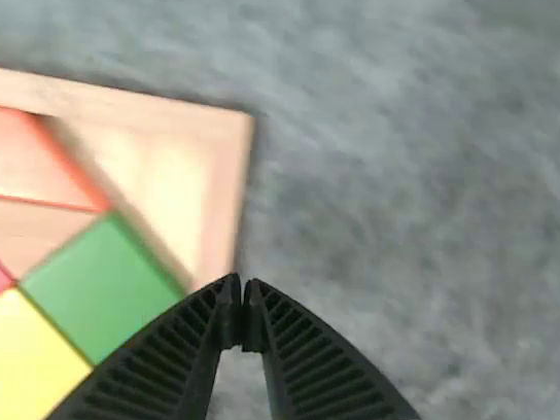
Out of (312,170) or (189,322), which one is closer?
(189,322)

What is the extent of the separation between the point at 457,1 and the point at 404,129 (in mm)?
44

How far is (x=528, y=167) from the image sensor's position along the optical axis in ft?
0.560

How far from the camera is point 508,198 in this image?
17.2 centimetres

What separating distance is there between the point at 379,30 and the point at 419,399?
137mm

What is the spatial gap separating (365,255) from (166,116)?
84 mm

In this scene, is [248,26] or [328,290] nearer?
[248,26]

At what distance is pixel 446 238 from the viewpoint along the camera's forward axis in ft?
0.564

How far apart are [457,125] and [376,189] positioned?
0.035 m

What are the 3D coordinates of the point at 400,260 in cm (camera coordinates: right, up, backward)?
(4.4, -1.8, -17.1)

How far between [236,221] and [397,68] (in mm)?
74

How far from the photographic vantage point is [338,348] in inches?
3.97

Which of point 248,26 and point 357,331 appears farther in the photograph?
point 357,331

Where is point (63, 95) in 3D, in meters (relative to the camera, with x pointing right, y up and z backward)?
(-0.067, 0.036, -0.144)

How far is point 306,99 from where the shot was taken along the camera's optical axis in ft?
0.508

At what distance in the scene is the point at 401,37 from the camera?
15.5cm

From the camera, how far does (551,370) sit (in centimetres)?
19.0

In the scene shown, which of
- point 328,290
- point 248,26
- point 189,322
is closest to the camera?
point 189,322

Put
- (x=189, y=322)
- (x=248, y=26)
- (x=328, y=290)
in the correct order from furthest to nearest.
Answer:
(x=328, y=290)
(x=248, y=26)
(x=189, y=322)

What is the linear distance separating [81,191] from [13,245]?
0.029 meters

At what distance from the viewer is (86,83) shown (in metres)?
0.144

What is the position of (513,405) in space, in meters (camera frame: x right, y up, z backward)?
(0.093, -0.078, -0.191)

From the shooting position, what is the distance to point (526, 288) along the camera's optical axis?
181 mm
